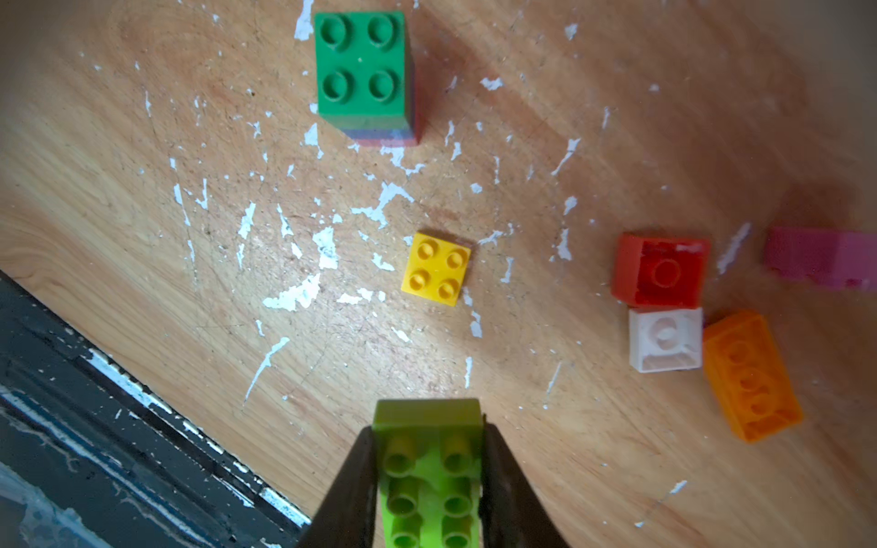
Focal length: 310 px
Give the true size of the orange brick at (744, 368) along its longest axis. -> Approximately 68 millimeters
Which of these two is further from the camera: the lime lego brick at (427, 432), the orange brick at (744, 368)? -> The orange brick
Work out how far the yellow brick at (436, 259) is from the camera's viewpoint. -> Approximately 167 millimeters
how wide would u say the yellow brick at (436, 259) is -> Approximately 31 millimeters
